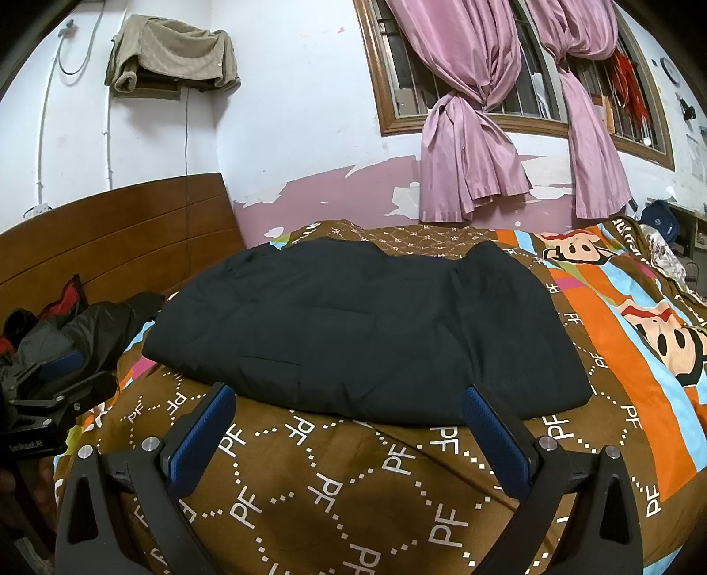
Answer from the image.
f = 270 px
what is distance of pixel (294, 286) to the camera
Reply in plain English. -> The z-distance from the camera to pixel (294, 286) is 29.3 centimetres.
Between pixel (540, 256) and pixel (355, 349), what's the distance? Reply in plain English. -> Pixel (540, 256) and pixel (355, 349) sit about 79.8 centimetres from each other.
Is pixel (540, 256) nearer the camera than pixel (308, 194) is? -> Yes
